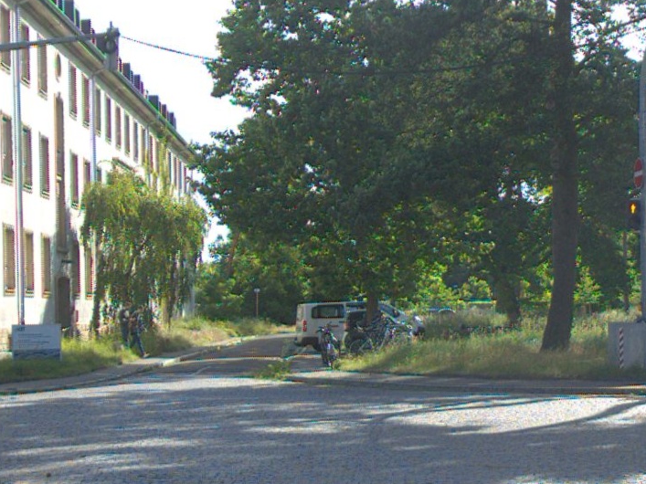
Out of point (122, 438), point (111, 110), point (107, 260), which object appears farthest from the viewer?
point (111, 110)

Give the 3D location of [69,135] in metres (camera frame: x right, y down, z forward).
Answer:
(-10.07, -4.01, 60.20)

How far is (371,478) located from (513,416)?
294 inches

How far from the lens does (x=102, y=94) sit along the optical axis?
68393mm

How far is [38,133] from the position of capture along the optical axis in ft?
177

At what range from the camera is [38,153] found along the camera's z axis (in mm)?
54020

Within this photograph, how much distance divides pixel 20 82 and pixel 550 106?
22751mm

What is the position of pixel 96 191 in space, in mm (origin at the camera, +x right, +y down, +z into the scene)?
(-8935, -1888, 59599)

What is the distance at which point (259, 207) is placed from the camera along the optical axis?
49.1m

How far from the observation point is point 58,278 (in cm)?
5673

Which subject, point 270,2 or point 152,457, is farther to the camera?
point 270,2

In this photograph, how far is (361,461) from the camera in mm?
14674

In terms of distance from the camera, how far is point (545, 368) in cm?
3059

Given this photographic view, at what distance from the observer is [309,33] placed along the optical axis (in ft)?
164

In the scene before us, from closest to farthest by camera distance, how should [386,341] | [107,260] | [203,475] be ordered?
[203,475] < [386,341] < [107,260]

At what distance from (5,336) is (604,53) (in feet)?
73.3

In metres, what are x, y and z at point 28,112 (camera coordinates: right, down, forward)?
(-10.23, -4.27, 52.74)

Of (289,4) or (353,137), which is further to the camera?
(289,4)

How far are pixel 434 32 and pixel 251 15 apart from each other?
19297 mm

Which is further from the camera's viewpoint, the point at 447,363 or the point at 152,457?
the point at 447,363

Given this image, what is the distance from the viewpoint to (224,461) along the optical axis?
49.4 ft

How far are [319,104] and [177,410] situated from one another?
25.6 meters

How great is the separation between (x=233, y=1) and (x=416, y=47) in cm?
1603
